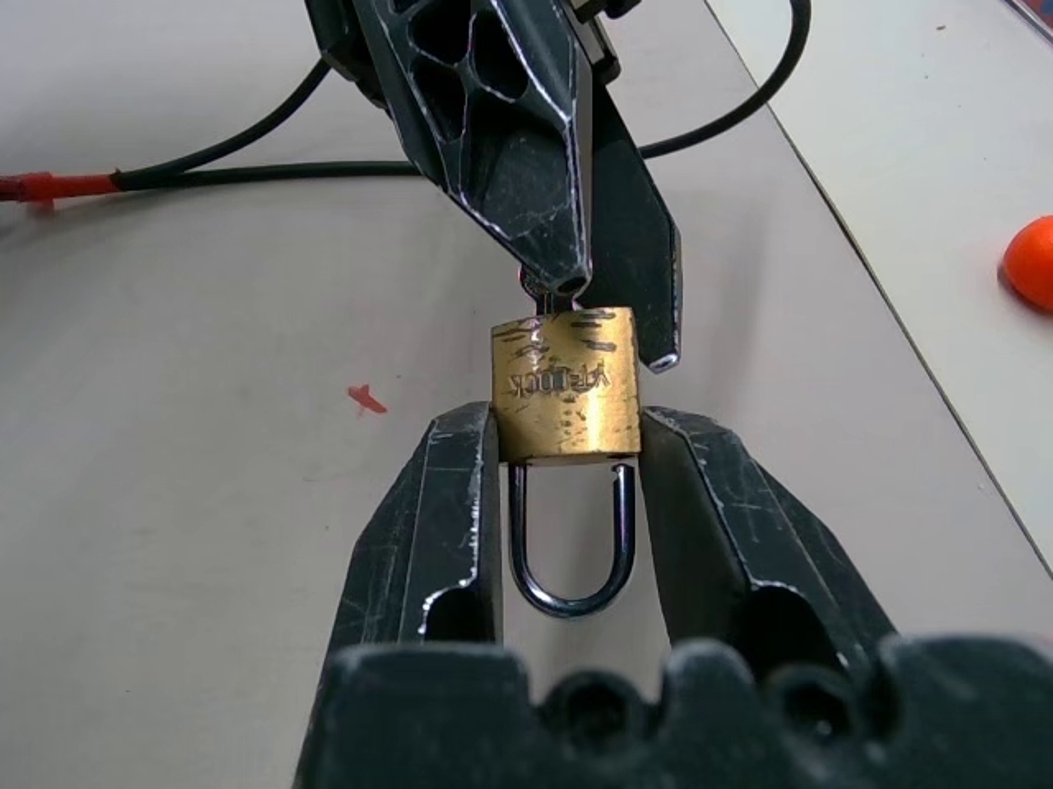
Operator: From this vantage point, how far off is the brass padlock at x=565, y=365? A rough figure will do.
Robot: That's 10 centimetres.
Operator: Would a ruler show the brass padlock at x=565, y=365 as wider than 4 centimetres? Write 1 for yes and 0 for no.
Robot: 0
